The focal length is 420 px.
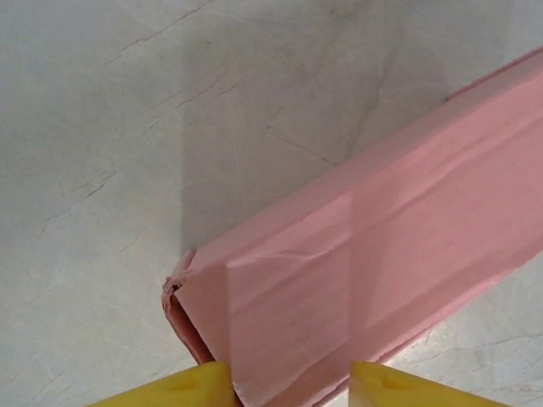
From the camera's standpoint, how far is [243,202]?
19.3 centimetres

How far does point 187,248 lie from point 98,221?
3.9cm

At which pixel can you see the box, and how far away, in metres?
[408, 247], 0.096 metres

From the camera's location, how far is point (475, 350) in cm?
21.1

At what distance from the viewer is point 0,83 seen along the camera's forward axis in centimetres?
17.7

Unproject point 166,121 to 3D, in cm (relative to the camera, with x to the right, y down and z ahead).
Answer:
(-4.6, -3.6, 18.8)

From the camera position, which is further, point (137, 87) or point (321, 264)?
point (137, 87)

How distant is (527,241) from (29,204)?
181mm

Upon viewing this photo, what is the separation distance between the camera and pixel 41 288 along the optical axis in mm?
178

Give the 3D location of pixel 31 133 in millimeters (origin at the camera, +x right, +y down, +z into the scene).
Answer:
(-100, -29, 179)

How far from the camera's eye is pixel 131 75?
0.19 meters

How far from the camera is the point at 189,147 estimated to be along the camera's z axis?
18.9 centimetres

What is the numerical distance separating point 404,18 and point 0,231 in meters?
0.21

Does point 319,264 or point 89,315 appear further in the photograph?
point 89,315

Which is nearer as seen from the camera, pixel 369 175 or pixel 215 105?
pixel 369 175

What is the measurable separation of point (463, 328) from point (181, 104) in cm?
17.6

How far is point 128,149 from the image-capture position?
0.606 ft

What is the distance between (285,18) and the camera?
0.20 m
